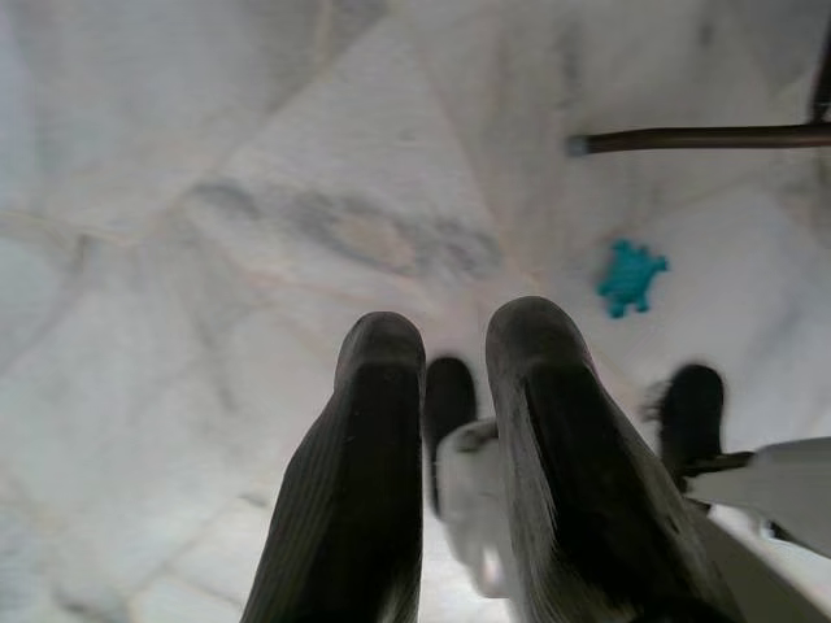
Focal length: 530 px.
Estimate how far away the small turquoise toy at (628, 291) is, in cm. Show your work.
Physical size ≈ 9.2 cm
Opposite edges: (620, 317), (644, 245)
Size in pixels = √((644 - 620)² + (317 - 245)²) = 76 px
Distance from the camera = focal length · physical size / size in pixels = 530 · 9.2 / 76 = 64.2 cm
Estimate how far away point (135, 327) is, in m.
0.65
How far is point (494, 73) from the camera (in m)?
0.65
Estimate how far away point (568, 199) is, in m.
0.65
